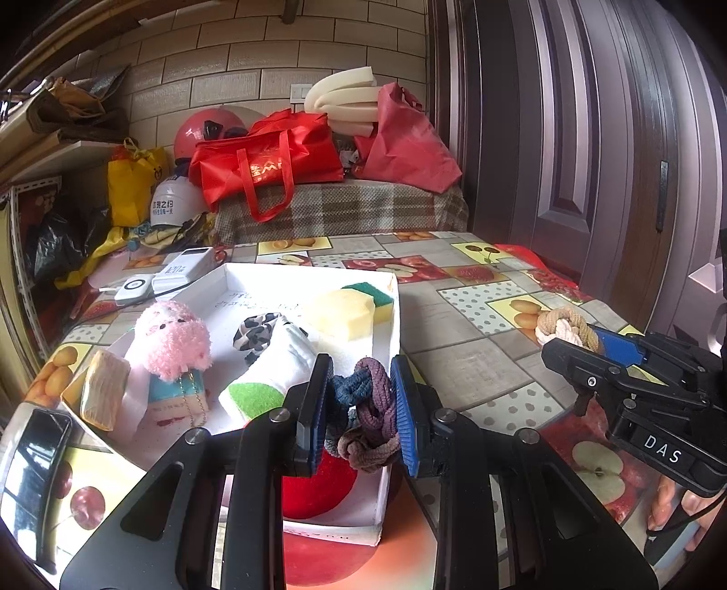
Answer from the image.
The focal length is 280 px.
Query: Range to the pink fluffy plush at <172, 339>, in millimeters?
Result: Roughly 162 millimeters.
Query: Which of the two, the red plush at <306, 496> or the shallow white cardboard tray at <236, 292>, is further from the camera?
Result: It would be the shallow white cardboard tray.
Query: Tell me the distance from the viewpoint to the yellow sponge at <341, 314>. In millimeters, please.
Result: About 243 millimeters from the camera.
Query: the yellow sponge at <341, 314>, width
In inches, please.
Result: I'd say 2.5 inches.
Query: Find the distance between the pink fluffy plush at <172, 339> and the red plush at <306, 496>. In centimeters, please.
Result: About 13.6 centimeters apart.
